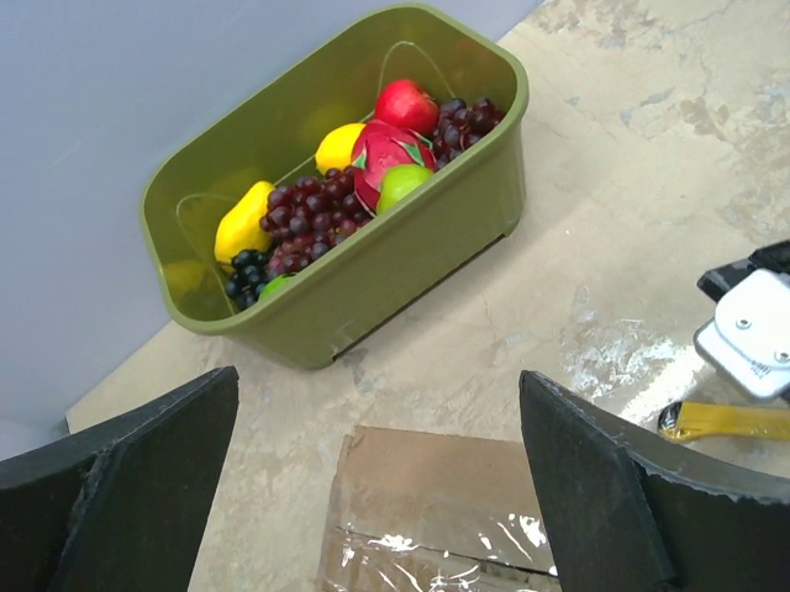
To be in line with the yellow utility knife, the fingertips should slide 237 mm right.
Centering the tool tip on the olive-green bin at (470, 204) calls for a sideways translation of 73 mm right.
For the fingertips to be even with the olive-green bin, the arm must advance 280 mm.
The yellow utility knife lies at roughly 386 mm from the camera.
